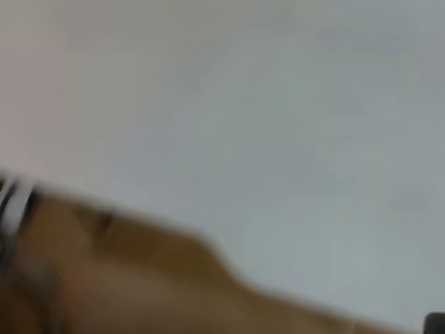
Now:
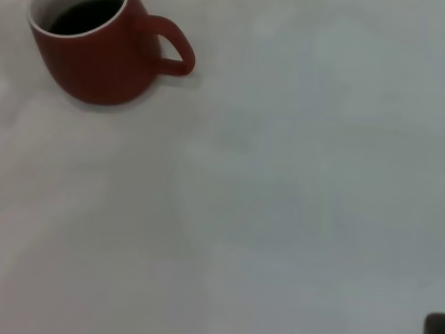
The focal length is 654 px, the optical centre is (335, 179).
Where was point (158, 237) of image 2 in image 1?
[253, 104]
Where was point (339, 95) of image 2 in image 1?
out of view
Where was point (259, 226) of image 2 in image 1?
[353, 103]
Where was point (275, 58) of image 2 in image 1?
out of view
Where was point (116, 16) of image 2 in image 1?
out of view
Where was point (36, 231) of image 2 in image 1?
[135, 84]
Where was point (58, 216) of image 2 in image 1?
[156, 70]
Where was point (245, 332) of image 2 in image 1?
[331, 209]
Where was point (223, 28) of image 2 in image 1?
out of view
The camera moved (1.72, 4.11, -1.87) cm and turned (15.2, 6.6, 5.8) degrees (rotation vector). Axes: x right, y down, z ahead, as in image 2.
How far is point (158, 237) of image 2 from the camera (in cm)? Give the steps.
In image 1: (253, 104)
Lens distortion: small
Without the rotation = (253, 104) rotated by (-15.2, -6.6, -5.8) degrees = (175, 292)
Shift in y = 292 - 237 = 55 px
Pixels from centre = 292 - 179 = 113 px
Depth = (focal length * move down - pixels from centre * move ahead) / shift = (654 * 4.11 - 113 * (-1.87)) / 55 = (2687.94 - (-211.31)) / 55 = 2899.25 / 55 = 52.7 cm
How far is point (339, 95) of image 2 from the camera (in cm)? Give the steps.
In image 1: out of view, so can't triangulate
Depth by eye ≈ 59.4 cm
